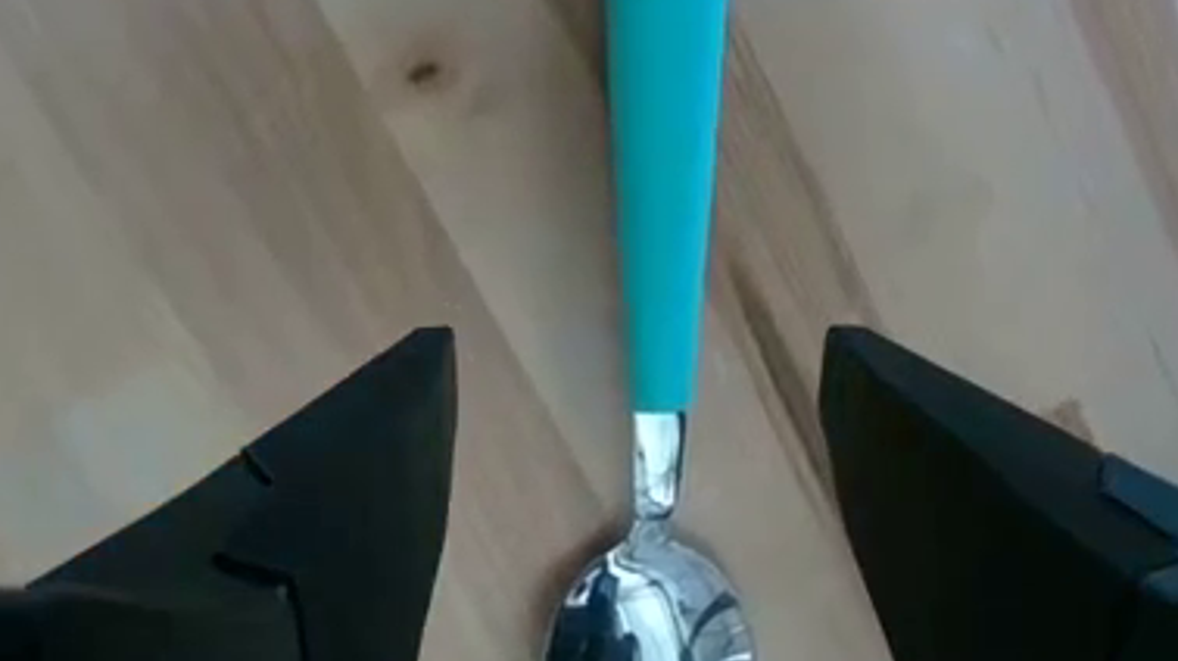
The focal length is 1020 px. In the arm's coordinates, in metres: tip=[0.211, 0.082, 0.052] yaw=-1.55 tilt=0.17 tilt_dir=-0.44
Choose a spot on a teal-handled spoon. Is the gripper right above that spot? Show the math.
Teal-handled spoon: at (649, 431)
Where the gripper would land: (609, 256)
Gap right in the image: about 0.007 m
Gap up in the image: about -0.031 m
Image right, in the arm's axes = (cos(yaw), sin(yaw)) = (cos(-1.55), sin(-1.55)) = (0.021, -1.000)
Image up, in the arm's axes = (-sin(yaw), cos(yaw)) = (1.000, 0.021)
Move = gap right * image right + gap up * image up = 0.007 * (0.021, -1.000) + (-0.031) * (1.000, 0.021) = (-0.031, -0.008) m
Target = tip + move = (0.211, 0.082) + (-0.031, -0.008) = (0.180, 0.074) m
Length of the move = sqrt((-0.031)^2 + (-0.008)^2) = 0.032 m
Lined up (within 0.02 m)? 0.032 >= 0.02, so no
